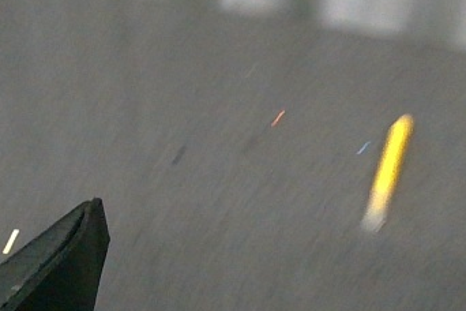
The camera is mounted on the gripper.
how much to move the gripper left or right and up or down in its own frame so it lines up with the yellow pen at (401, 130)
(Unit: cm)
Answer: 10.3 to the right / 18.2 down
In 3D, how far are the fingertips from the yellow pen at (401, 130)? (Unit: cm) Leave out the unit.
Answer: 38.1
